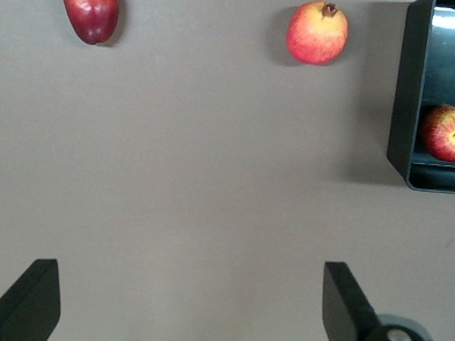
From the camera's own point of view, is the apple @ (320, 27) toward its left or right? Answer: Right
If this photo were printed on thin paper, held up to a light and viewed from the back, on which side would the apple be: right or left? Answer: Left
